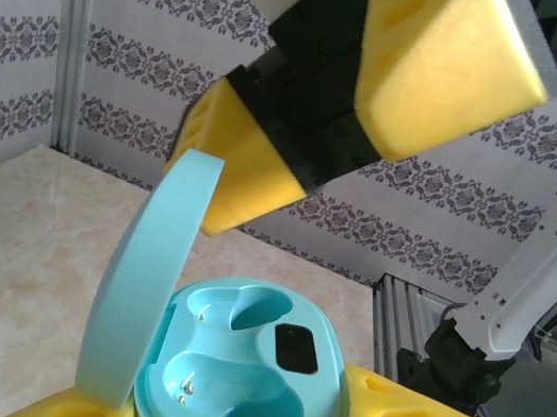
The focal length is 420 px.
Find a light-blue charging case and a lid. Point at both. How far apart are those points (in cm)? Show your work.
Light-blue charging case: at (229, 362), depth ≈ 8.1 cm
Lid: at (142, 274), depth ≈ 6.4 cm
Difference across the image ≈ 2.2 cm
Depth difference = 8.1 − 6.4 = 1.7 cm
Total distance = √(difference across the image² + depth difference²) = √(2.2² + 1.7²) = 2.8 cm
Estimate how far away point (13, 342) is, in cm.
46.5
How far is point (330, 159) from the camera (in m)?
0.181
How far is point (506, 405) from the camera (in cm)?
63.3
